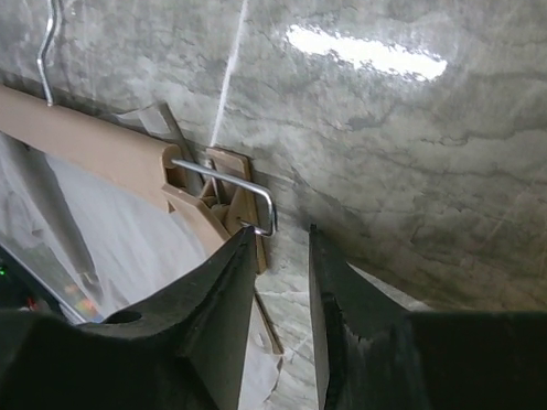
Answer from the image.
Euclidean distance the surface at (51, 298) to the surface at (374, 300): 535 mm
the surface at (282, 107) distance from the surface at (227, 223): 50 mm
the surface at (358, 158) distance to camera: 123 mm
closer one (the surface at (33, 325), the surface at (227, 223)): the surface at (33, 325)
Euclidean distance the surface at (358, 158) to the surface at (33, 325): 100 mm
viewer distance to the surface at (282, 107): 132 mm
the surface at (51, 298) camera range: 531 mm
